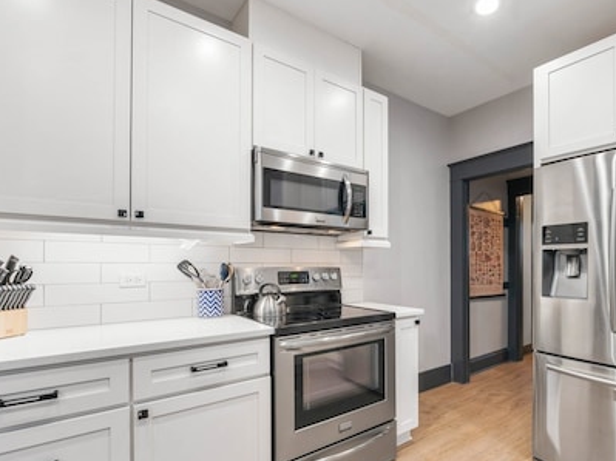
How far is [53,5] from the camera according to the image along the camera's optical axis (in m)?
1.79

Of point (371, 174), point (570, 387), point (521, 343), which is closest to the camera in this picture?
point (570, 387)

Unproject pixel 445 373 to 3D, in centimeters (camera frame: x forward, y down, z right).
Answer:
(335, 150, 145)

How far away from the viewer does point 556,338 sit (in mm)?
1801

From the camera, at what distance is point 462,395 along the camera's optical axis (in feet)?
9.99

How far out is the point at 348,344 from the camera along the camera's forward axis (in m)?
1.94

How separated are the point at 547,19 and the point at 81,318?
3188 millimetres

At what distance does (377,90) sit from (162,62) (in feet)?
6.21

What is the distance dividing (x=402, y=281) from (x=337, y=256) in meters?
0.79

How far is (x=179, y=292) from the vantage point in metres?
2.23

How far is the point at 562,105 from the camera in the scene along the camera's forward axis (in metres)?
1.93

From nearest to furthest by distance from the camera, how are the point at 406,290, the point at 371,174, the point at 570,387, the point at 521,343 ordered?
the point at 570,387, the point at 371,174, the point at 406,290, the point at 521,343

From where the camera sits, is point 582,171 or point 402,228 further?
point 402,228

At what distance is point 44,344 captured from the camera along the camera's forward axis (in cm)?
156

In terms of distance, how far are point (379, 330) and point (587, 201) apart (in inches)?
55.4

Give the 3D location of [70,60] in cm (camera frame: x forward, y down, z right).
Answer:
(180, -69, -95)

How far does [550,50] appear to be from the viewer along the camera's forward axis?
2411mm

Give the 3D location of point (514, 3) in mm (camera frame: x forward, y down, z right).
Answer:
(2050, -1357, 1263)

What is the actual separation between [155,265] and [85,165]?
0.63m

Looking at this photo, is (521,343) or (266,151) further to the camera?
(521,343)

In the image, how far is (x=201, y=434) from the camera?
160cm

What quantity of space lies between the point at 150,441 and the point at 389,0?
8.47 feet

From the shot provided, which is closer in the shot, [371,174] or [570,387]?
[570,387]
